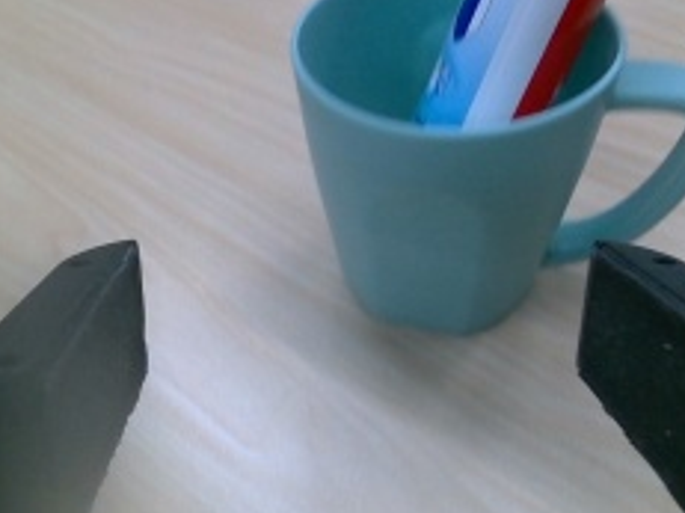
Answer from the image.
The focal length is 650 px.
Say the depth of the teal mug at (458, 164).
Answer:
Measured from the camera, the teal mug at (458, 164) is 15.7 cm away.
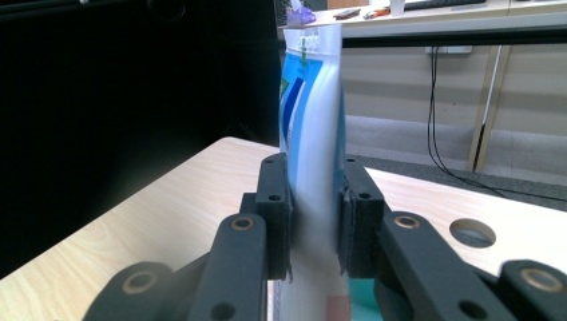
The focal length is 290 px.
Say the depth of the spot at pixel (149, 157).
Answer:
Measured from the camera, the spot at pixel (149, 157) is 142.1 cm away.
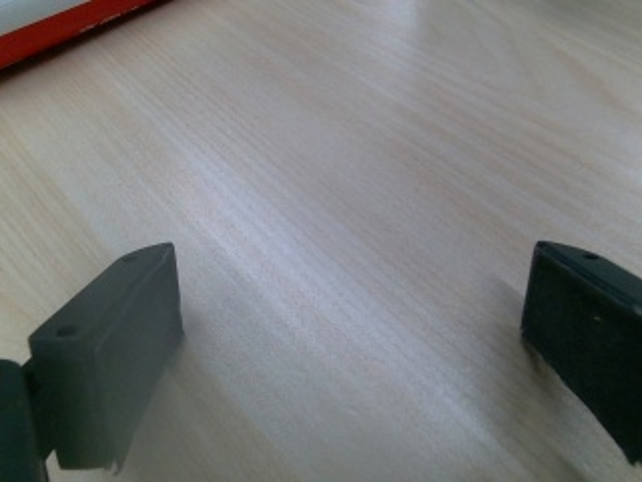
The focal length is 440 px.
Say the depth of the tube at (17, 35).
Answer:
Measured from the camera, the tube at (17, 35) is 13.5 cm away.
